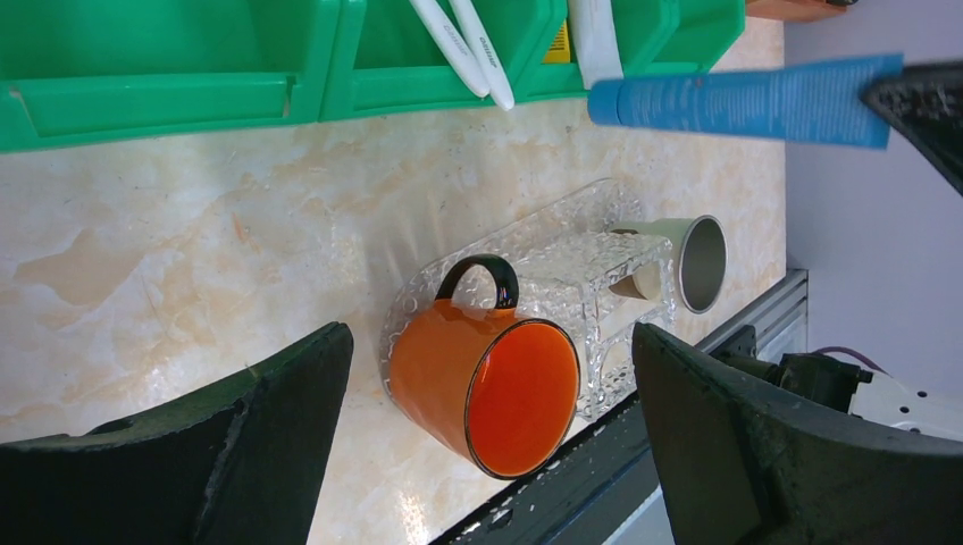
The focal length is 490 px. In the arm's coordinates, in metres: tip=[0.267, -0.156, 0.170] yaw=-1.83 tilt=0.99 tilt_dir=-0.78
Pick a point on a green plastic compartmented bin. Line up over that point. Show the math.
Green plastic compartmented bin: at (161, 87)
Going straight down, the gripper lands at: (316, 293)
Error right in the picture ~ -0.074 m
Error up in the picture ~ 0.086 m
Picture right, in the arm's axes = (cos(yaw), sin(yaw)) = (cos(-1.83), sin(-1.83)) = (-0.256, -0.967)
Picture up, in the arm's axes = (-sin(yaw), cos(yaw)) = (0.967, -0.256)
Move = error right * picture right + error up * picture up = -0.074 * (-0.256, -0.967) + 0.086 * (0.967, -0.256) = (0.102, 0.050) m
New position = tip + move = (0.267, -0.156) + (0.102, 0.050) = (0.369, -0.106) m
Length of the move = sqrt(0.102**2 + 0.050**2) = 0.114 m
Lined up to begin with (within 0.02 m)? 0.114 >= 0.02, so no
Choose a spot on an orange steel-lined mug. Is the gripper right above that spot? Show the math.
Orange steel-lined mug: at (459, 380)
Going straight down, the gripper lands at: (316, 293)
Error right in the picture ~ 0.046 m
Error up in the picture ~ -0.041 m
Picture right, in the arm's axes = (cos(yaw), sin(yaw)) = (cos(-1.83), sin(-1.83)) = (-0.256, -0.967)
Picture up, in the arm's axes = (-sin(yaw), cos(yaw)) = (0.967, -0.256)
Move = error right * picture right + error up * picture up = 0.046 * (-0.256, -0.967) + (-0.041) * (0.967, -0.256) = (-0.051, -0.034) m
New position = tip + move = (0.267, -0.156) + (-0.051, -0.034) = (0.216, -0.190) m
Length of the move = sqrt((-0.051)**2 + (-0.034)**2) = 0.061 m
Lined up (within 0.02 m)? 0.061 >= 0.02, so no
